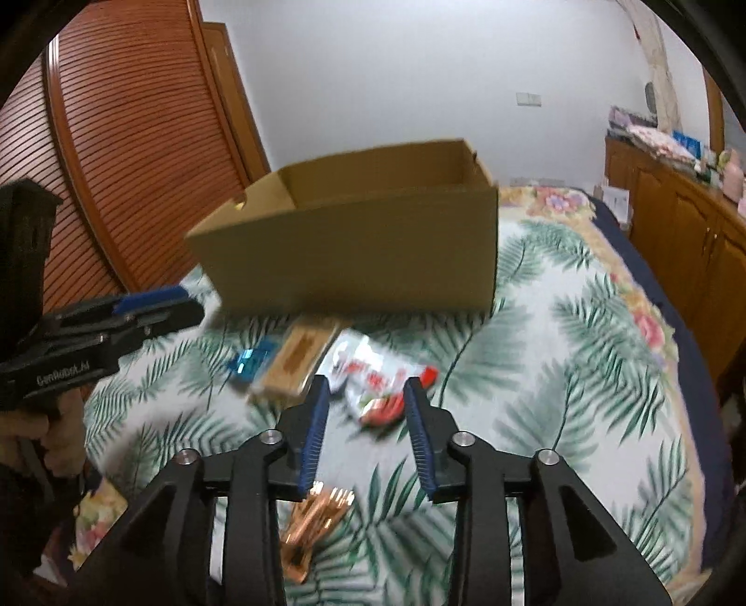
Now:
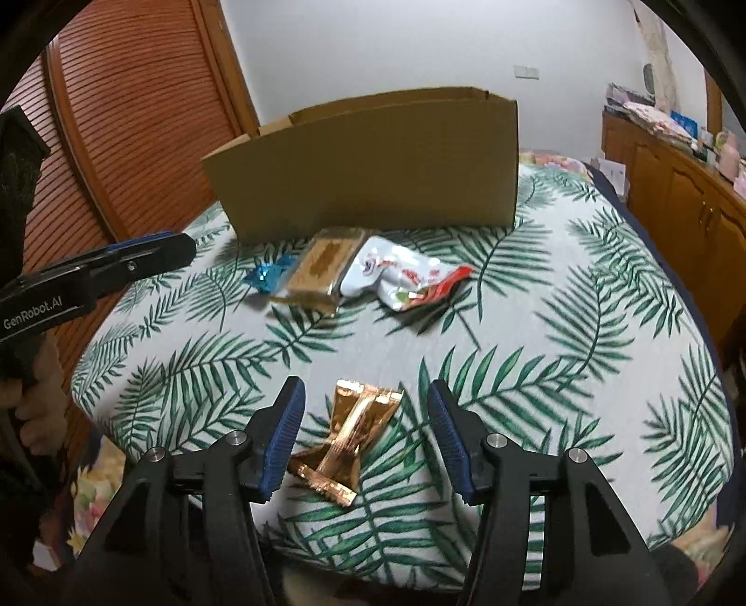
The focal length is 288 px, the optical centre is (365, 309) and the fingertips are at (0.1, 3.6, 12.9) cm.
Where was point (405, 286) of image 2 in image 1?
[368, 392]
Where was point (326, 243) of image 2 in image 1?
[300, 336]
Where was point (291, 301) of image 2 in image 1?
[266, 397]
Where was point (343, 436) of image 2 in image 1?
[296, 535]
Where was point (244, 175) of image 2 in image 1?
[226, 257]
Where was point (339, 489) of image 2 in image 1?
[293, 570]
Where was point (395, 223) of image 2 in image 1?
[373, 304]
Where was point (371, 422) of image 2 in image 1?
[323, 521]
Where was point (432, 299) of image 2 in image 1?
[391, 409]
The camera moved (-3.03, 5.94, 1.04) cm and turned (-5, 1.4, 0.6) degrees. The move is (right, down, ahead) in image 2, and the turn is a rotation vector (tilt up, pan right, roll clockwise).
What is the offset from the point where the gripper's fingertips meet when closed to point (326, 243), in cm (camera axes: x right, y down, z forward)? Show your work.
Same point in image 1: (300, 336)
Lens distortion: small
Corrected for the turn = (300, 336) rotated by (5, -1.4, -0.6) degrees = (293, 312)
Shift in y = 312 - 243 = 69 px
Pixels from centre = 312 - 309 = 3 px
Depth = (focal length × move down - pixels from centre × move ahead) / shift = (288 × 5.94 - 3 × 1.04) / 69 = (1710.72 - 3.12) / 69 = 1707.6 / 69 = 24.7 cm
Right of the camera = (x - centre x) × depth / focal length = (326 - 365) × 24.7 / 288 = -3.3 cm
Down from the camera = (y - centre y) × depth / focal length = (243 - 309) × 24.7 / 288 = -5.7 cm
From the fingertips = (right, down, depth) - fingertips = (-3.3, -5.7, 24.7) - (0.1, 3.6, 12.9) = (-3.4, -9.3, 11.8) cm
Between the fingers? no
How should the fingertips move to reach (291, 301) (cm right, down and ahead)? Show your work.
Same point in image 1: (266, 397)
Lens distortion: too large to triangulate
Estimated depth ≈ 21.5 cm
Right of the camera = (x - centre x) × depth / focal length = (291 - 365) × 21.5 / 288 = -5.5 cm
Down from the camera = (y - centre y) × depth / focal length = (301 - 309) × 21.5 / 288 = -0.6 cm
From the fingertips = (right, down, depth) - fingertips = (-5.5, -0.6, 21.5) - (0.1, 3.6, 12.9) = (-5.6, -4.2, 8.6) cm
Between the fingers? no
